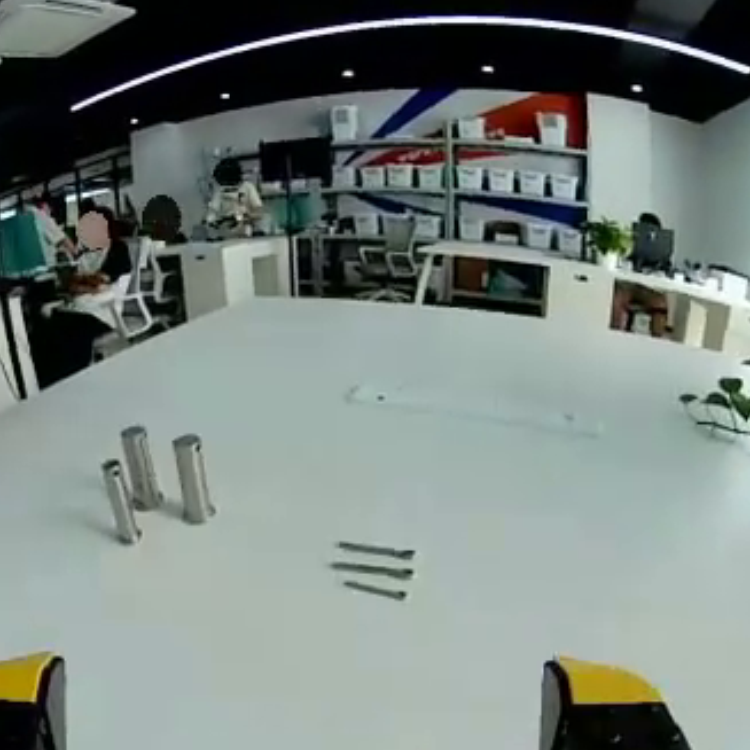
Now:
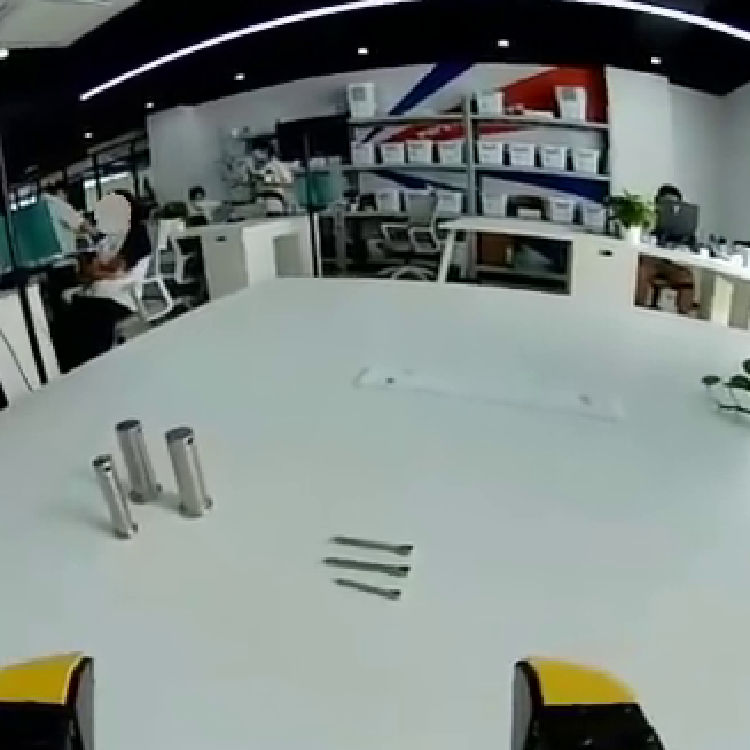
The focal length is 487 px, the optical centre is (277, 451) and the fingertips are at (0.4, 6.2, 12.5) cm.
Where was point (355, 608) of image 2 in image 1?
[360, 610]
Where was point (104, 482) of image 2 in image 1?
[111, 487]
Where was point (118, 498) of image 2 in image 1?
[124, 504]
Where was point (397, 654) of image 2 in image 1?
[403, 655]
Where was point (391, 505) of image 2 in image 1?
[389, 513]
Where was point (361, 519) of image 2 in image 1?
[362, 526]
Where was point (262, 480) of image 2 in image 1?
[262, 489]
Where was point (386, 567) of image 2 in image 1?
[390, 570]
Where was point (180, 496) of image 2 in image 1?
[183, 504]
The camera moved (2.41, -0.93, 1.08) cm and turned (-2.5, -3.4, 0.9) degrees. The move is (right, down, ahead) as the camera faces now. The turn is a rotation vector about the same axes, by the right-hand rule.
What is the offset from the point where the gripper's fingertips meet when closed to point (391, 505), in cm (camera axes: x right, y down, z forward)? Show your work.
In image 1: (389, 513)
Lens distortion: small
With the camera's turn undone = (389, 513) rotated by (2.5, 3.4, -0.9) degrees = (420, 490)
Parallax in x = 420 - 391 = 29 px
Pixels from centre = 420 - 277 = 143 px
Depth = (focal length × move right - pixels from centre × move ahead) / parallax = (487 × 2.41 - 143 × 1.08) / 29 = (1173.67 - 154.44) / 29 = 1019.23 / 29 = 35.1 cm
Right of the camera ≈ 8.4 cm
Down from the camera ≈ 4.0 cm
From the fingertips = (right, down, depth) - fingertips = (8.4, 4.0, 35.1) - (0.4, 6.2, 12.5) = (8.0, -2.2, 22.6) cm
Is that point where the fingertips would close? no
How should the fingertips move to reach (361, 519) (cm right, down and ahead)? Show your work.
In image 1: (362, 526)
Lens distortion: small
With the camera's turn undone = (362, 526) rotated by (2.5, 3.4, -0.9) degrees = (393, 504)
Parallax in x = 393 - 361 = 32 px
Pixels from centre = 393 - 277 = 116 px
Depth = (focal length × move right - pixels from centre × move ahead) / parallax = (487 × 2.41 - 116 × 1.08) / 32 = (1173.67 - 125.28) / 32 = 1048.39 / 32 = 32.8 cm
Right of the camera = (x - centre x) × depth / focal length = (361 - 277) × 32.8 / 487 = 5.7 cm
Down from the camera = (y - centre y) × depth / focal length = (519 - 451) × 32.8 / 487 = 4.6 cm
From the fingertips = (right, down, depth) - fingertips = (5.7, 4.6, 32.8) - (0.4, 6.2, 12.5) = (5.3, -1.6, 20.3) cm
Is that point where the fingertips would close? no
